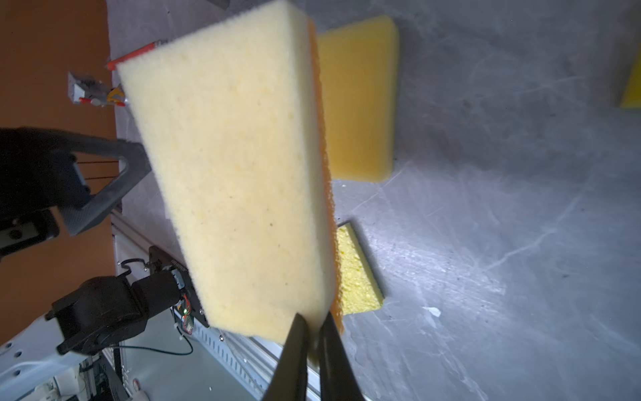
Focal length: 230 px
Query: The pale sponge at 221,91 is fixed in place; which horizontal direction should the yellow sponge at 361,295 be shifted to reach it?
1. right
2. left
Result: 2
Query: Is the yellow sponge at 361,295 at a larger or smaller distance from the camera than the pale sponge at 221,91? Select farther or closer.
1. closer
2. farther
Result: 2
Query: To drag the pale sponge at 221,91 across to the yellow sponge at 361,295, does it go up or down in the image?
1. up
2. down
Result: 2
